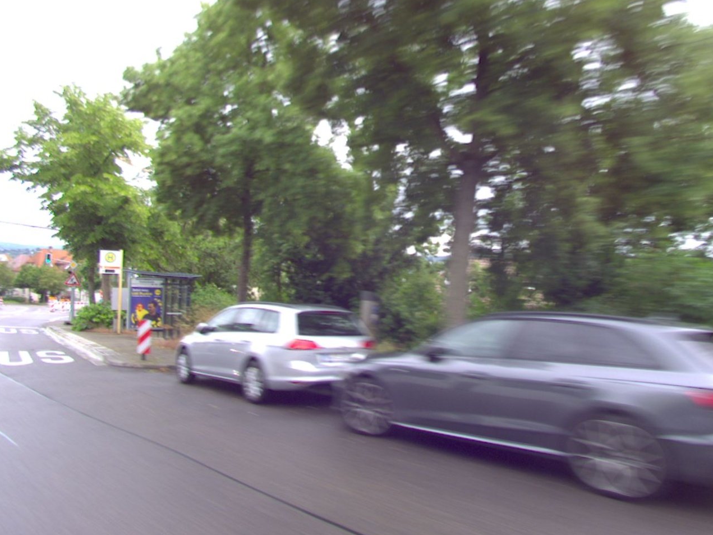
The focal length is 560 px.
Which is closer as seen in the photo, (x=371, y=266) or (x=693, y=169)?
(x=693, y=169)

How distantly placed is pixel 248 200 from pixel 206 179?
1186 millimetres

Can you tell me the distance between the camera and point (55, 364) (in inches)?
528

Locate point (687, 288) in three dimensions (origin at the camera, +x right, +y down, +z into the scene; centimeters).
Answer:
(601, 37, 969)

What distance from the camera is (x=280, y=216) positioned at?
13.1m

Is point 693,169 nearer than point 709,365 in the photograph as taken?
No

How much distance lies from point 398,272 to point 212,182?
7.12 meters

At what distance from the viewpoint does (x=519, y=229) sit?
41.3 feet

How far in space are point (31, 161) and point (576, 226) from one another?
24.0 metres

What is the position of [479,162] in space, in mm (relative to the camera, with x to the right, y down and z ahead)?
(2065, -1703, 9274)

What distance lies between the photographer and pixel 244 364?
855 cm

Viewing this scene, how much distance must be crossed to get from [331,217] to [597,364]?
10590mm

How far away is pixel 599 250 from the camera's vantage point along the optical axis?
48.9ft

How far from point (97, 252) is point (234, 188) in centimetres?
1575

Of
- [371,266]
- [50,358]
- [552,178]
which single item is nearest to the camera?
[552,178]

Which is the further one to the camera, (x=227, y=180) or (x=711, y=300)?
(x=227, y=180)

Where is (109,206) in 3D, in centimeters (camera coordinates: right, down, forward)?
(-1087, -262, 2589)

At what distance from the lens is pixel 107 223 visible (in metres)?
26.3

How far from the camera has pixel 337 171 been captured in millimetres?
13558

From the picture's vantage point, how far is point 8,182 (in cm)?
2654

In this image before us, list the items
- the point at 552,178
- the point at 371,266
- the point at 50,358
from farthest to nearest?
the point at 371,266
the point at 50,358
the point at 552,178

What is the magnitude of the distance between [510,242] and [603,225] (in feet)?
7.18

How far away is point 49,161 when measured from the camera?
25.0 meters
